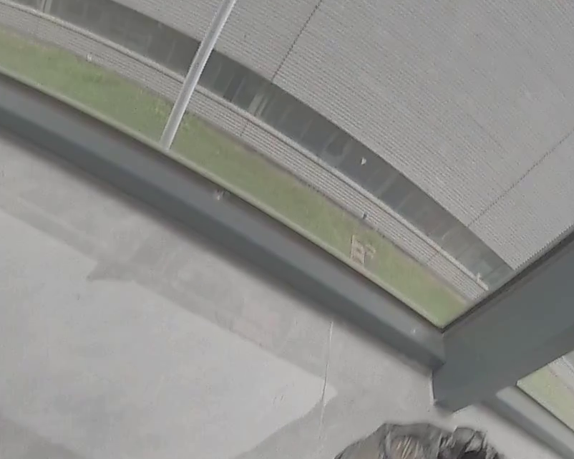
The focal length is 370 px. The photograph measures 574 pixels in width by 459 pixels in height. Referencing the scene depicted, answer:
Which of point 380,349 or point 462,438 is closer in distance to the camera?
point 462,438

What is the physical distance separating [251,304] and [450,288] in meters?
0.410

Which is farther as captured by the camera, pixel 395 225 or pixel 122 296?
pixel 395 225

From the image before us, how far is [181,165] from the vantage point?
650mm

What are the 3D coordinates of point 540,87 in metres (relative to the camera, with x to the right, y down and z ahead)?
(0.372, -0.228, 0.502)

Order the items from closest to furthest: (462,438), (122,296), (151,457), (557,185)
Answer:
(462,438), (151,457), (122,296), (557,185)

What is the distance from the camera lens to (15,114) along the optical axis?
0.536 m

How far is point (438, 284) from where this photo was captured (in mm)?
713

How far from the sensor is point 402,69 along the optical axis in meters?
0.533

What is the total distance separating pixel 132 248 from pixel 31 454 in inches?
12.56

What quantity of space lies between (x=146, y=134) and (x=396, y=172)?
0.423m

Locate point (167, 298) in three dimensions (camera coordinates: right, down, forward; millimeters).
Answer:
(-167, 93, 498)

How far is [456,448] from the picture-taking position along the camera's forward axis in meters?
0.248

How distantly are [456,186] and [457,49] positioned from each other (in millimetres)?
215

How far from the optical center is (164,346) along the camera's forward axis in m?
0.441

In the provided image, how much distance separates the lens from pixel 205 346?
0.475 metres

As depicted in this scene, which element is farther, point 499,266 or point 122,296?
point 499,266

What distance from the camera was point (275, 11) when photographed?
513 mm

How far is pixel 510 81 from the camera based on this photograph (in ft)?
1.673

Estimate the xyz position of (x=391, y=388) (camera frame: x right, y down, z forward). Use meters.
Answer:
(0.196, 0.279, 0.620)

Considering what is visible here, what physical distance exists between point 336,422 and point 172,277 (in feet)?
1.076

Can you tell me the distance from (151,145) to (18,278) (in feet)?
1.082

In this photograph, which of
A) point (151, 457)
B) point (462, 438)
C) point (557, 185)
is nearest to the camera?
point (462, 438)
